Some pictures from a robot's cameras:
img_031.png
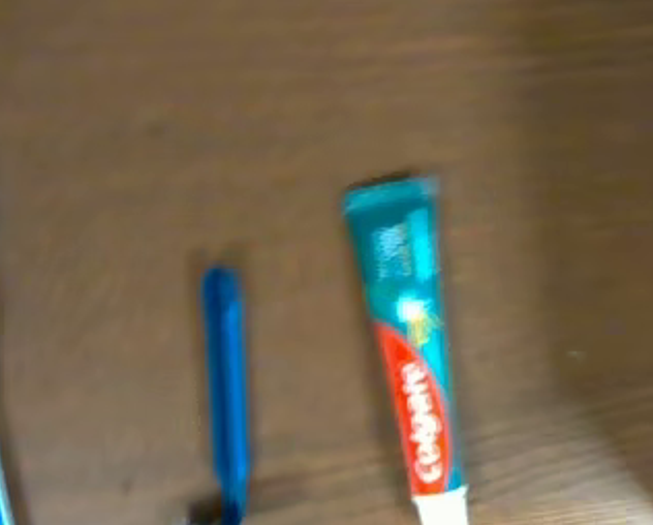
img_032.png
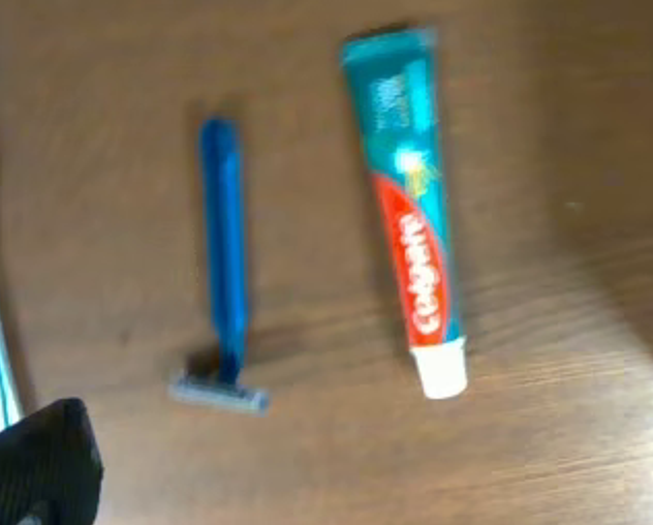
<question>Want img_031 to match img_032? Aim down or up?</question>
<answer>down</answer>
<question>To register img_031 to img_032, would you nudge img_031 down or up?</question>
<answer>up</answer>
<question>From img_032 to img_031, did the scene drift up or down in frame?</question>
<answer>down</answer>
